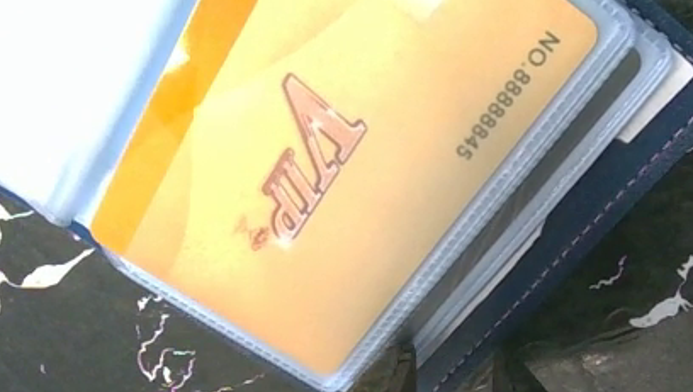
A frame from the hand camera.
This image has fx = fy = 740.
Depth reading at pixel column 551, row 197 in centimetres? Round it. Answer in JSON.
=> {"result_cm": 13}
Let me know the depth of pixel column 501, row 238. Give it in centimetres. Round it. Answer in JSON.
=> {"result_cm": 13}
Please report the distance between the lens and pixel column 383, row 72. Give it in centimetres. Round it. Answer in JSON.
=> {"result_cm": 12}
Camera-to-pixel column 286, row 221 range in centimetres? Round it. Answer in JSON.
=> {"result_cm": 14}
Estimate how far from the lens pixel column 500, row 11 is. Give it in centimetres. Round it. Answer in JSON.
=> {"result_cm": 11}
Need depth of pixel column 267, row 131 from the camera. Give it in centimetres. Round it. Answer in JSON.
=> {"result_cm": 13}
